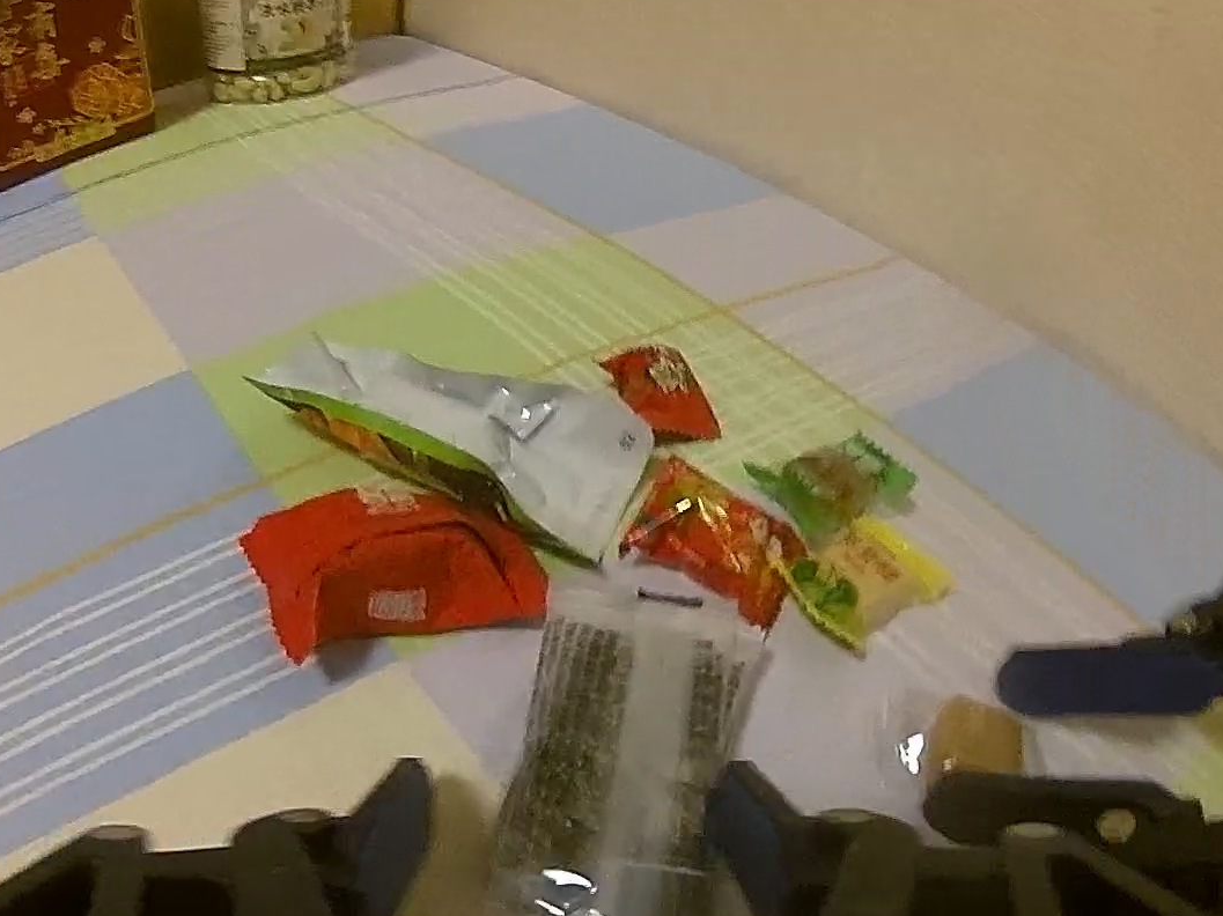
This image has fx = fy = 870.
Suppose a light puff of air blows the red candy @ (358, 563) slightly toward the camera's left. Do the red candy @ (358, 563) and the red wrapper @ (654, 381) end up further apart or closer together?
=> Further apart
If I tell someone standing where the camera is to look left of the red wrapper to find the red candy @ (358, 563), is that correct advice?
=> Yes
